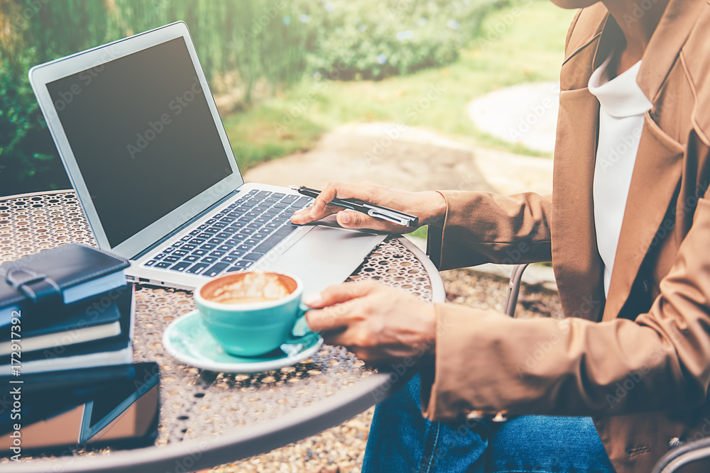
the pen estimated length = 13.8 cm
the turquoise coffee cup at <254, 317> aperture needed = 8.4 cm
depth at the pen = 95.9 cm
